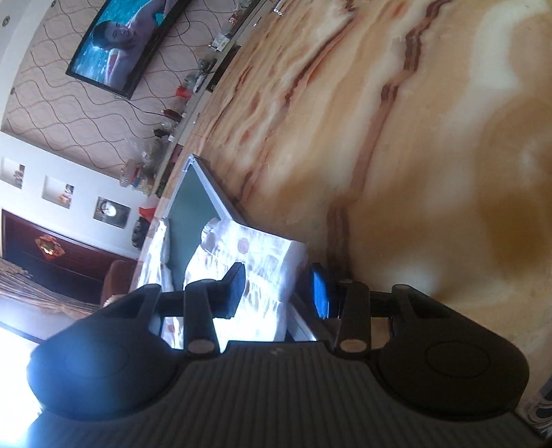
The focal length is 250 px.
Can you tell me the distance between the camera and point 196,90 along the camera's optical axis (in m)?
1.743

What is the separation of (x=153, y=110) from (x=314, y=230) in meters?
2.249

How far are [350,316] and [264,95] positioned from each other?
1.147ft

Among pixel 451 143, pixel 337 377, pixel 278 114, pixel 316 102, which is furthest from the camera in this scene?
pixel 278 114

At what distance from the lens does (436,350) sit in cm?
4.8

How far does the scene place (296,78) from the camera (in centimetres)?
28.8

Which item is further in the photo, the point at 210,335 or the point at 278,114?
the point at 278,114

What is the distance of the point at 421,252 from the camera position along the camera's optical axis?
11.4 cm

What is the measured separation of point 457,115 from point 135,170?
230.5cm

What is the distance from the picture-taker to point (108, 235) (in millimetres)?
2205

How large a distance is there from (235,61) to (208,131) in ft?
0.921

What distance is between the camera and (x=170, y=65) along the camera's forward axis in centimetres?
180.9

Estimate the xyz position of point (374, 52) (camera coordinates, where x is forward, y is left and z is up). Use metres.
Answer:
(0.187, -0.087, 0.143)

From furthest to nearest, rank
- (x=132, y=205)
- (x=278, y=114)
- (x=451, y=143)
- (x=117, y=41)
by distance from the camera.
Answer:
(x=132, y=205) > (x=117, y=41) > (x=278, y=114) > (x=451, y=143)

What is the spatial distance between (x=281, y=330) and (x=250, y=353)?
0.314 ft

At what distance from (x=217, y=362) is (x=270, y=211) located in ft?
0.618

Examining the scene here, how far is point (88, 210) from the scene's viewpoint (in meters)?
2.012

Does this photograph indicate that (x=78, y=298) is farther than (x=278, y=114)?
Yes

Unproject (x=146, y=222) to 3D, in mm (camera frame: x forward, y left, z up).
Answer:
(2154, 1212, -99)

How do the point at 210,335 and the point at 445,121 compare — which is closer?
the point at 210,335

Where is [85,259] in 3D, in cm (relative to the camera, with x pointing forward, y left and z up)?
(233.7, 223.8, -55.8)

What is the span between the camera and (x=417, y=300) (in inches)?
2.96

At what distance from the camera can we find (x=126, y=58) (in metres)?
1.543
